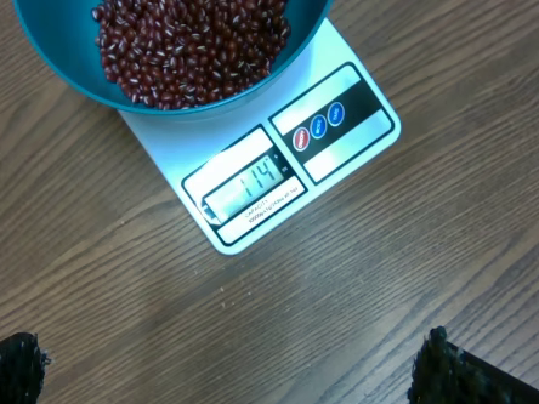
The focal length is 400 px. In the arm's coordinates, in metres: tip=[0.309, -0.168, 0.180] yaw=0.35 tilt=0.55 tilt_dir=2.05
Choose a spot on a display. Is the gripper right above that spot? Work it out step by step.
Display: pixel (261, 177)
Going straight down, the gripper lands at: (252, 287)
Error right in the image ≈ 0.006 m
Error up in the image ≈ 0.074 m
Image right, in the arm's axes = (cos(yaw), sin(yaw)) = (cos(0.35), sin(0.35)) = (0.939, 0.343)
Image up, in the arm's axes = (-sin(yaw), cos(yaw)) = (-0.343, 0.939)
Move = error right · image right + error up · image up = 0.006 · (0.939, 0.343) + 0.074 · (-0.343, 0.939) = (-0.020, 0.072) m
Target = tip + move = (0.309, -0.168) + (-0.020, 0.072) = (0.289, -0.096) m
Distance to move = √((-0.020)² + 0.072²) = 0.075 m
Lined up (within 0.02 m)? 0.075 ≥ 0.02, so no
